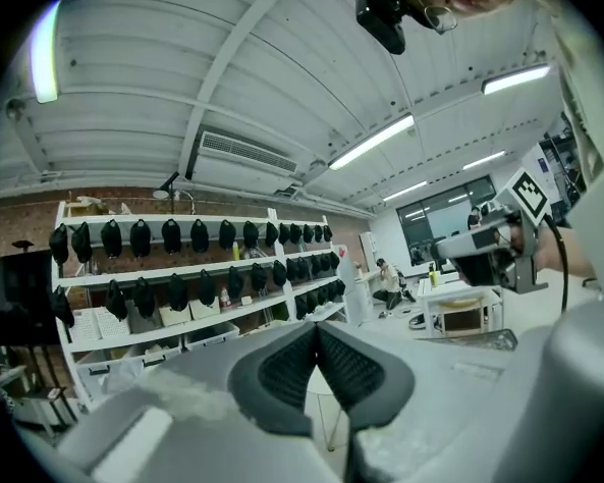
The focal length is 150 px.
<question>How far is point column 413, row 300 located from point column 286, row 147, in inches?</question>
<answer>139.1 inches</answer>
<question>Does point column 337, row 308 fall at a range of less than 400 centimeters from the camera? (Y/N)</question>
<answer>Y</answer>
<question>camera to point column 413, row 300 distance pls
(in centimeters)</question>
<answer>256.7 centimeters</answer>
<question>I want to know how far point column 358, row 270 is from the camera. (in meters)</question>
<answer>3.299 meters</answer>
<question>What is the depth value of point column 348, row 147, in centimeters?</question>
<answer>201.4 centimeters</answer>
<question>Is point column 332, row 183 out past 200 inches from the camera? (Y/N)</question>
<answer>N</answer>
